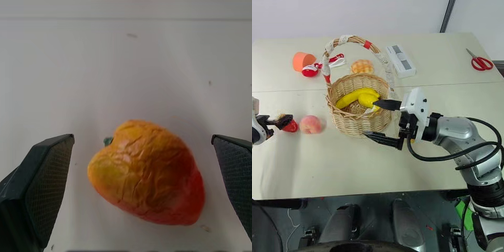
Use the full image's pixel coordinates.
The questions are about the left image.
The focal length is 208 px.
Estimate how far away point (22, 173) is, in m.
0.06
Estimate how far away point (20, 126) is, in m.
0.15
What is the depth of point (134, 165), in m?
0.10
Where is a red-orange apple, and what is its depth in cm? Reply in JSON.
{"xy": [147, 178], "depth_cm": 9.7}
